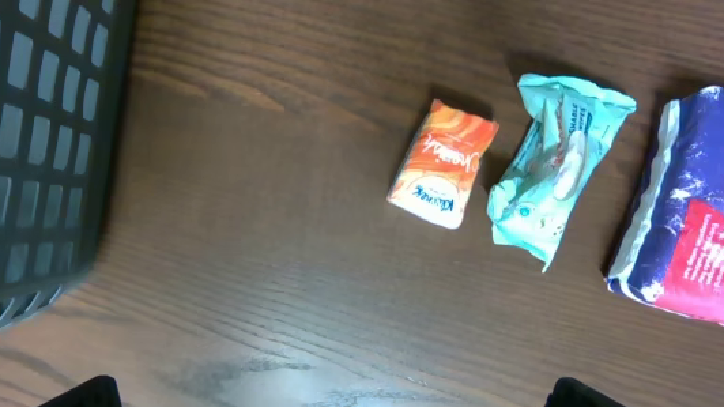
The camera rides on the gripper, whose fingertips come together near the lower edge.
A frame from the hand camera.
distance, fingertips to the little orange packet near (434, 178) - 0.216 meters.
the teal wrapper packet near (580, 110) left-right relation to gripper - Right.
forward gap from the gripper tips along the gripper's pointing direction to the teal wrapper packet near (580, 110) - 0.210 meters.
